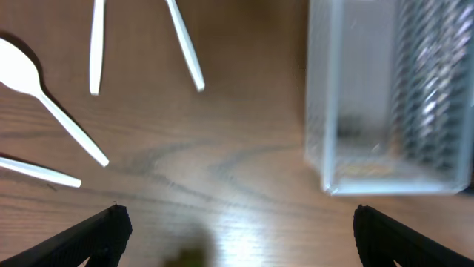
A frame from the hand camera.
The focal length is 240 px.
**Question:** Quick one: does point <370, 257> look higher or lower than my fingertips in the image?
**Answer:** lower

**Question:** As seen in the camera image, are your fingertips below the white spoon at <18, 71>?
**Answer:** yes

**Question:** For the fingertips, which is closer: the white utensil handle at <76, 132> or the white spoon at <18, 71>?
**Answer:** white utensil handle

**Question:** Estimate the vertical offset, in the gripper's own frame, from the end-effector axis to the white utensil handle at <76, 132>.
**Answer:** 1.7 inches down

